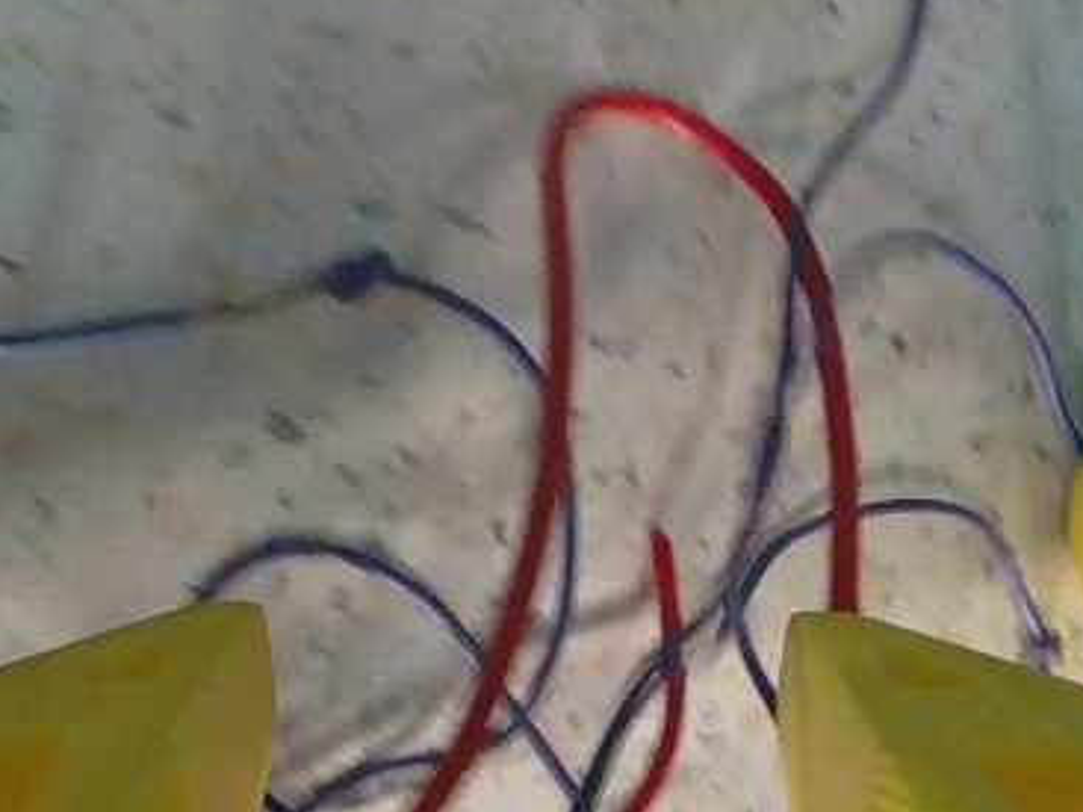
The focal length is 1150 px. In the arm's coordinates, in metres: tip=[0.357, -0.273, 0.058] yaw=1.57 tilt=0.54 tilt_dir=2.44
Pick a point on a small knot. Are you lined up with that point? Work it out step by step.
Small knot: pixel (346, 279)
Where the gripper would land: (389, 518)
Gap right in the picture ≈ -0.004 m
Gap up in the picture ≈ 0.028 m
Picture right, in the arm's axes = (cos(yaw), sin(yaw)) = (cos(1.57), sin(1.57)) = (0.001, 1.000)
Picture up, in the arm's axes = (-sin(yaw), cos(yaw)) = (-1.000, 0.001)
Move = gap right × picture right + gap up × picture up = -0.004 × (0.001, 1.000) + 0.028 × (-1.000, 0.001) = (-0.028, -0.004) m
Goal = tip + move = (0.357, -0.273) + (-0.028, -0.004) = (0.329, -0.277) m
Length of the move = √((-0.028)² + (-0.004)²) = 0.028 m
Lined up (within 0.02 m)? 0.028 ≥ 0.02, so no
